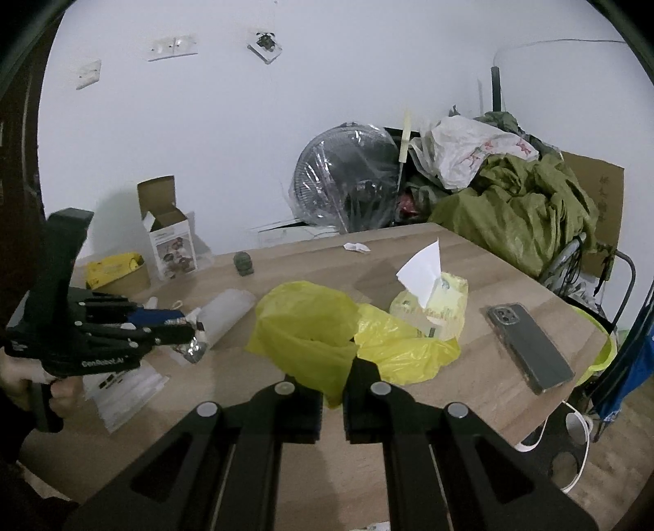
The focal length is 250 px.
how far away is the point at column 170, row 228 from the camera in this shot 42.3 centimeters
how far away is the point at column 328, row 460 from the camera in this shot 17.5 centimeters
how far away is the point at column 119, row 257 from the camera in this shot 41.7 centimeters
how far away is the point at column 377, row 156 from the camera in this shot 77.0 centimeters
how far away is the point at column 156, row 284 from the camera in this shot 45.9 centimeters
